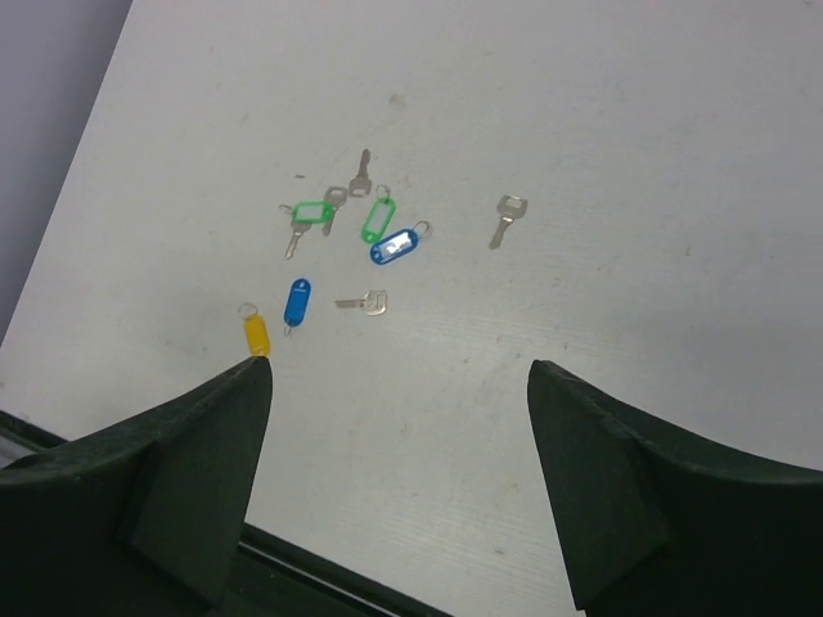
<question>Is the green tag @ (310,212) sitting left or right of the fingertips? Reply in plain English.</question>
<answer>Measured against the claw, the green tag @ (310,212) lies left.</answer>
<question>How long is a straight line from the fingertips to the blue tag @ (301,288), in cm? Reply in plain English.</question>
<answer>Right now, the blue tag @ (301,288) is 37.2 centimeters from the gripper tips.</answer>
<question>Is the gripper currently to the right of the thin silver key @ (512,206), so that it must move left?</question>
<answer>No.</answer>
<question>Say the depth of the green tag @ (310,212). Measure in cm. Reply in plain English.</question>
<answer>The distance between the lens and the green tag @ (310,212) is 52.3 centimeters.</answer>
<question>Robot self-check: advance 17 centimeters in gripper direction; still short of the thin silver key @ (512,206)?</question>
<answer>Yes.</answer>
